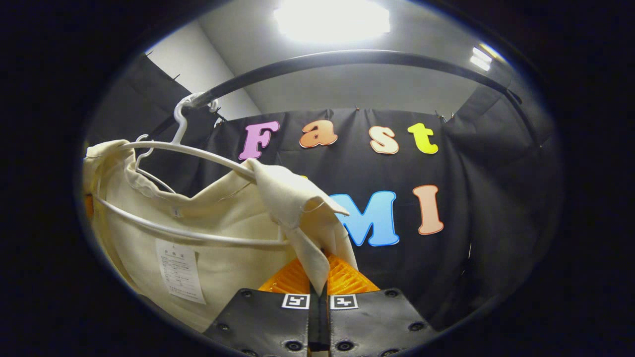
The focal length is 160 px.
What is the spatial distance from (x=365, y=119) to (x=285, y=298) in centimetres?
111.7

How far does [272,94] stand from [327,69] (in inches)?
39.79

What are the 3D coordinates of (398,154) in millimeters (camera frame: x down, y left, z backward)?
(-180, -448, -811)

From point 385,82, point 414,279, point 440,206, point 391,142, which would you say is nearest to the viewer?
point 414,279

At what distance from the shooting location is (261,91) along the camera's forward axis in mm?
2059

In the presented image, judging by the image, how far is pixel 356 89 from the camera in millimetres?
1910

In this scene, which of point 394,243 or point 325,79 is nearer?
point 394,243

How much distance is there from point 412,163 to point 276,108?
2487mm

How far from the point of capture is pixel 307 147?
0.90m

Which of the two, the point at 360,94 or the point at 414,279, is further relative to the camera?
the point at 360,94

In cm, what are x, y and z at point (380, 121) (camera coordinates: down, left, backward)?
(-47.0, -41.4, -94.8)

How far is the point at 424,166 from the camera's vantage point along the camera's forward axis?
75.6 cm

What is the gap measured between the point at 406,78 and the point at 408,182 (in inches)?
76.03

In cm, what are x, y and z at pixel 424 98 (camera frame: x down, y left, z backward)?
(-145.2, -162.1, -170.7)

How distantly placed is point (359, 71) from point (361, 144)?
5.285 ft

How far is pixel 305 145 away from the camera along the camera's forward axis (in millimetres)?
907

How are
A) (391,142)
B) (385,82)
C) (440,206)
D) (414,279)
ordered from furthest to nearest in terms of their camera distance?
(385,82)
(391,142)
(440,206)
(414,279)

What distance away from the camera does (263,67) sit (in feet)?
0.35

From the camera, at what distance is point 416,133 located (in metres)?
0.86

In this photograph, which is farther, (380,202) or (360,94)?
(360,94)

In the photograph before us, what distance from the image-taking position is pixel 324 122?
975 millimetres

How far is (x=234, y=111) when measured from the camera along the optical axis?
6.326 feet

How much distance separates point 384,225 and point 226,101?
8.140ft
